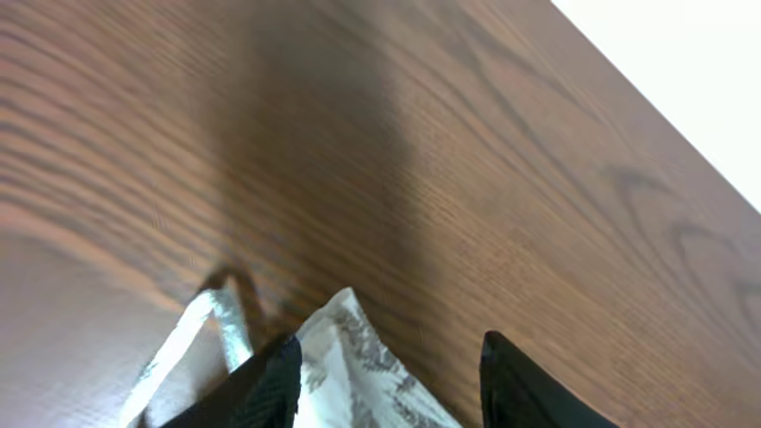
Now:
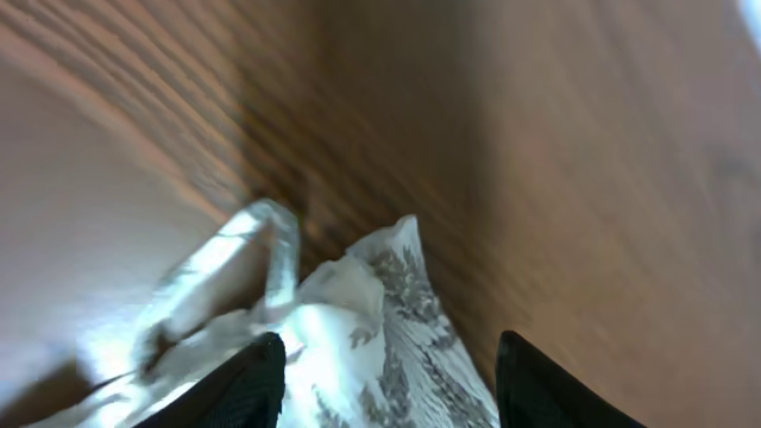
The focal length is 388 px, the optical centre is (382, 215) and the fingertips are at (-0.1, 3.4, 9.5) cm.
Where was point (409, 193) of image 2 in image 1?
[339, 276]
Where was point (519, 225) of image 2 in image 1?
[451, 271]
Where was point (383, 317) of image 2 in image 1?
[347, 370]
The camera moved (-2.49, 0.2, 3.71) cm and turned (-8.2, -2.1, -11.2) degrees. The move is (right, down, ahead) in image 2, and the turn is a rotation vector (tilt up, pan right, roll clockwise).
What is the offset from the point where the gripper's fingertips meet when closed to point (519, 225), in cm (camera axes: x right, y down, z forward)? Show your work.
Same point in image 1: (451, 271)
Lens distortion: small
Corrected for the turn = (451, 271) rotated by (8.2, 2.1, 11.2) degrees = (458, 229)
Shift in x = 458 - 519 = -61 px
Pixels from centre = 458 - 382 = 76 px
Depth = (focal length · move right - pixels from centre · move ahead) / shift = (388 · (-2.49) - 76 · 3.71) / (-61) = (-966.12 - 281.96) / (-61) = -1248.08 / (-61) = 20.5 cm
Right of the camera = (x - centre x) · depth / focal length = (519 - 382) · 20.5 / 388 = 7.2 cm
Down from the camera = (y - centre y) · depth / focal length = (225 - 215) · 20.5 / 388 = 0.5 cm
Offset = (right, down, depth) - fingertips = (7.2, 0.5, 20.5) - (-0.1, 3.4, 9.5) = (7.3, -2.9, 11.0) cm
Is that point where the fingertips would close? no
